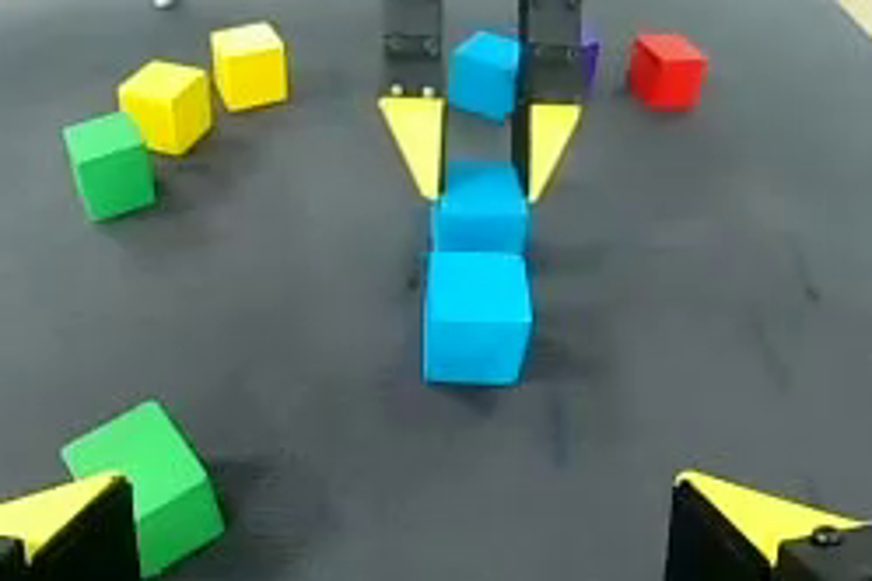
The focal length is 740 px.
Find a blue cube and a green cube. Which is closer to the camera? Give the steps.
Blue cube: pixel (481, 288), depth ≈ 22.4 cm
Green cube: pixel (176, 512), depth ≈ 16.4 cm
Compare the depths: 16.4 < 22.4
Answer: green cube
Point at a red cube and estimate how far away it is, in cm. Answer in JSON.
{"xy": [667, 61], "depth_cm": 36.3}
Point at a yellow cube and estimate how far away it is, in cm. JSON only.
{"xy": [169, 96], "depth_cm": 30.3}
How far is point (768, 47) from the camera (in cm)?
46.1
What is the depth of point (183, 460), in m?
0.169
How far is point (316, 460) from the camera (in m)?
0.207
